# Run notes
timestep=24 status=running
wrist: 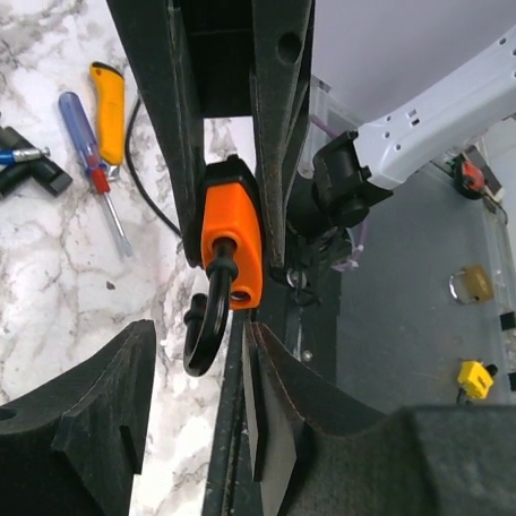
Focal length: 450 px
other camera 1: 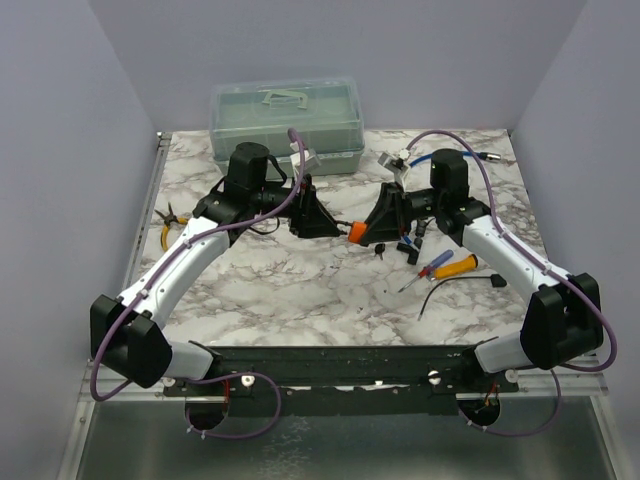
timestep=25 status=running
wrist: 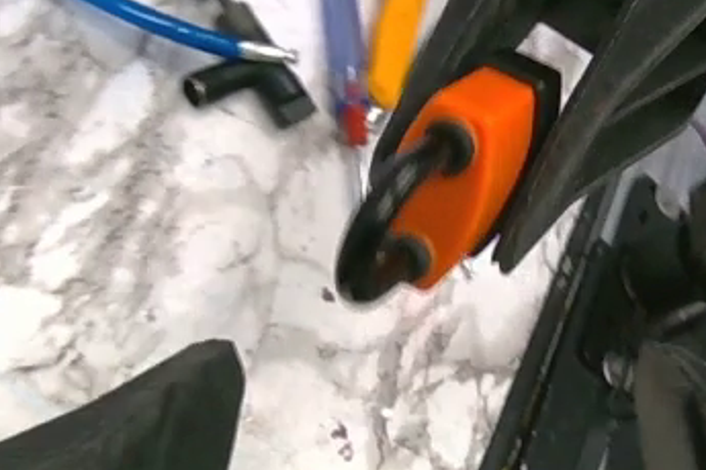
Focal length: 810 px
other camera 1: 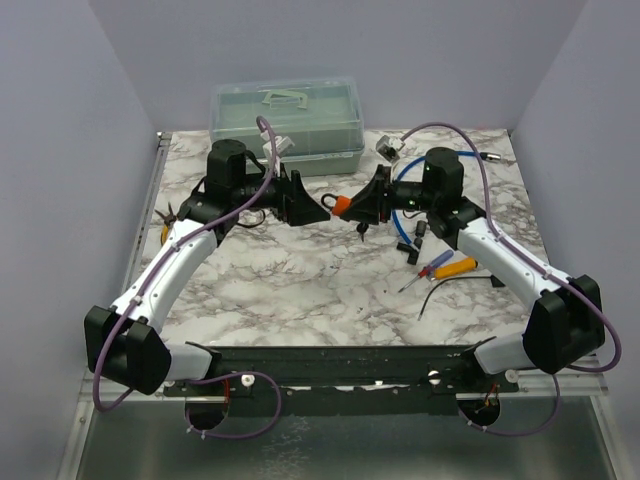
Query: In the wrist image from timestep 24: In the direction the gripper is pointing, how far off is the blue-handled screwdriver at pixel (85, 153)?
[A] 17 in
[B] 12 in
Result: B
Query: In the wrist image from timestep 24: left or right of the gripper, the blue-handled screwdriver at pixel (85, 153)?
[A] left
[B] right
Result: A
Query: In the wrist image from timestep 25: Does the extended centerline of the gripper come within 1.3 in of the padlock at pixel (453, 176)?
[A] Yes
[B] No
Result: A
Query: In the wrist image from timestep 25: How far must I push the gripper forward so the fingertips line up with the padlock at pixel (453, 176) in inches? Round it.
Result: 1 in
